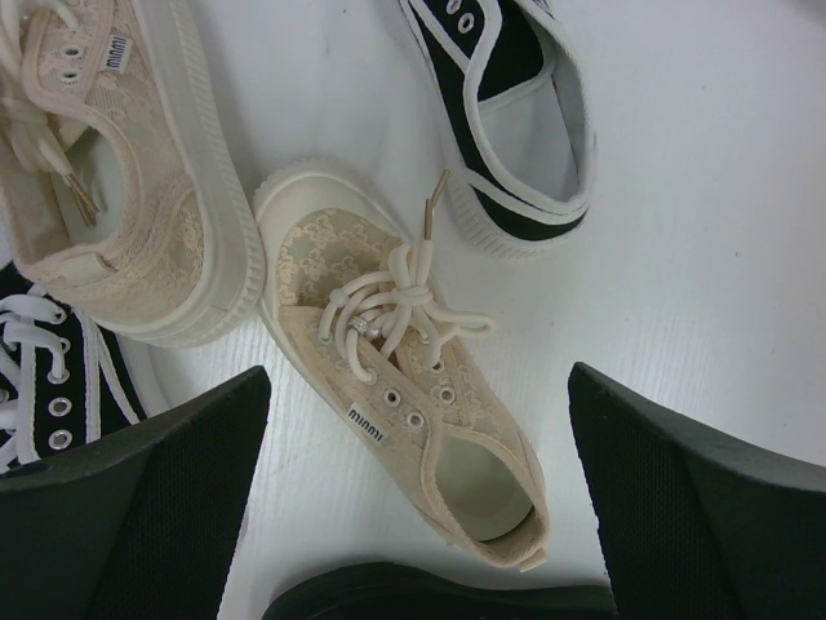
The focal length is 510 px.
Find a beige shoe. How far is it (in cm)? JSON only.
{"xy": [354, 310], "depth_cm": 25.5}
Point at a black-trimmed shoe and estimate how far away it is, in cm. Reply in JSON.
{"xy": [518, 134], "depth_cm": 29.6}
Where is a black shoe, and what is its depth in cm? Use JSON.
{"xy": [385, 590], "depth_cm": 30.2}
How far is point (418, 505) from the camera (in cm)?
26.0
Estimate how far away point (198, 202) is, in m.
0.21
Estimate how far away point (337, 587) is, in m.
0.30
